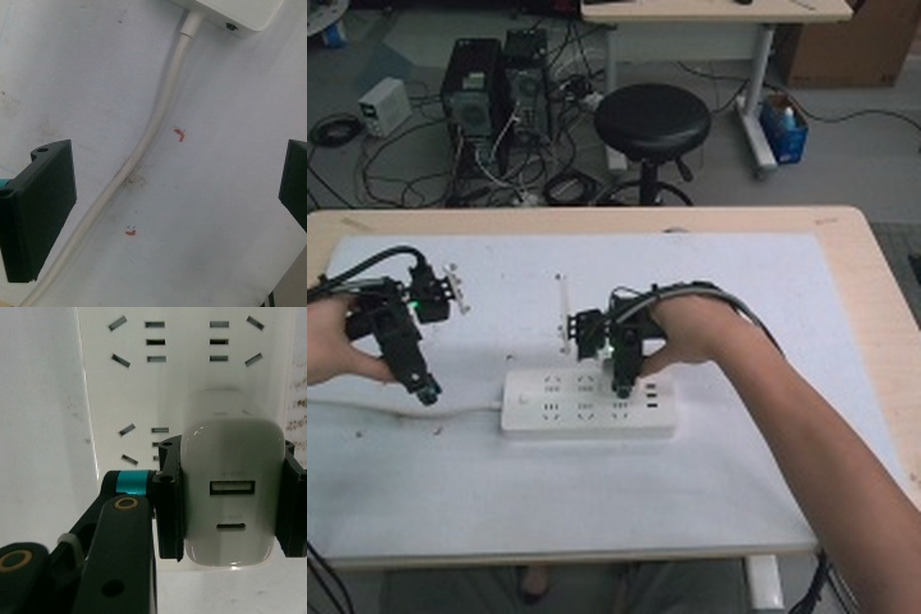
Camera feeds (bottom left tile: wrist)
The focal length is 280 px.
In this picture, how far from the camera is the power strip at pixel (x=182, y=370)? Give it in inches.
about 4.5 in
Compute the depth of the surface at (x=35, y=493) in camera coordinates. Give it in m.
about 0.172 m
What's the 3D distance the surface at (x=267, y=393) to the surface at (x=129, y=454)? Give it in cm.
about 6.7 cm
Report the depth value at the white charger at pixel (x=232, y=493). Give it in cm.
about 8.6 cm
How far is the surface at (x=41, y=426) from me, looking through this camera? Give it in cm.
about 15.8 cm
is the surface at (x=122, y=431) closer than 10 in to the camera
yes
